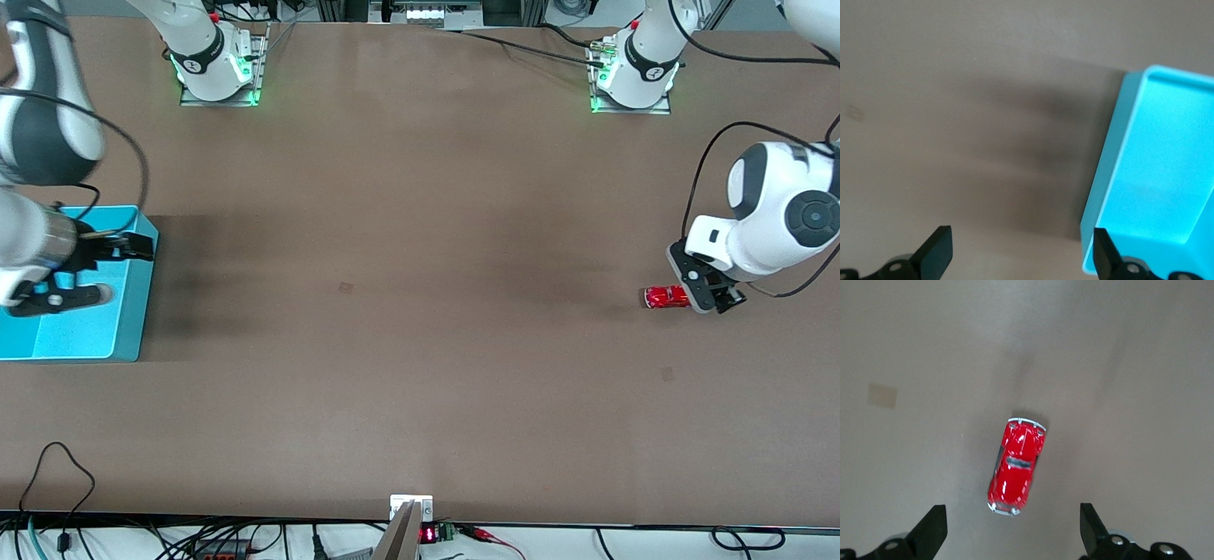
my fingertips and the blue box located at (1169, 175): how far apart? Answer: 35.7 cm
